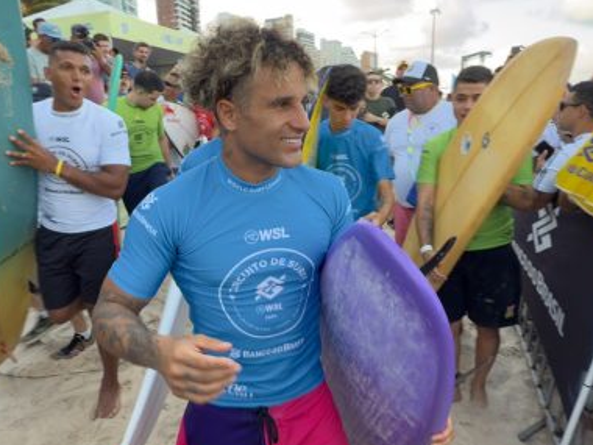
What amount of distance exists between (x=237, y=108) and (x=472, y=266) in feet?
6.69

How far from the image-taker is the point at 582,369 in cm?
231

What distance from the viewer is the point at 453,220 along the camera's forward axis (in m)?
2.60

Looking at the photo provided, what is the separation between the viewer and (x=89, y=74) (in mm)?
2704

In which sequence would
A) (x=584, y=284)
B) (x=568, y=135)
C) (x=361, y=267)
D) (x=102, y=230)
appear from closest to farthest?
(x=361, y=267)
(x=584, y=284)
(x=102, y=230)
(x=568, y=135)

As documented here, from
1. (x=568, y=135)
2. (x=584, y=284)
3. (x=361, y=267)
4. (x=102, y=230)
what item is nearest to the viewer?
(x=361, y=267)

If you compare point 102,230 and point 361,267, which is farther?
point 102,230

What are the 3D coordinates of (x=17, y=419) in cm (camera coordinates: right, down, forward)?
(-176, 124, 276)

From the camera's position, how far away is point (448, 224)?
105 inches

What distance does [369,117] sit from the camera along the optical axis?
6604mm

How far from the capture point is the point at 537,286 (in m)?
3.06

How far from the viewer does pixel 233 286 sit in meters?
1.31

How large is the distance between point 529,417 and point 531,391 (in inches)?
11.9

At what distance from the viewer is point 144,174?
179 inches

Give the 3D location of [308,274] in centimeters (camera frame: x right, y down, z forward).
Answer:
(3, 16, 139)

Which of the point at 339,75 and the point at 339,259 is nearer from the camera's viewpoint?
the point at 339,259

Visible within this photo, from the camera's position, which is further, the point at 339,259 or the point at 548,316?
the point at 548,316

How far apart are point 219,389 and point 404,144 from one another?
3.61 metres

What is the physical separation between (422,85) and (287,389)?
11.2ft

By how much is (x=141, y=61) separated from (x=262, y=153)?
26.5ft

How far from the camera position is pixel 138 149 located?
450 cm

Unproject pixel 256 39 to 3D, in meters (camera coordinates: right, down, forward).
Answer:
(-0.13, -0.57, 1.41)

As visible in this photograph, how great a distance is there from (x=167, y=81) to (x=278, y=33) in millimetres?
5971
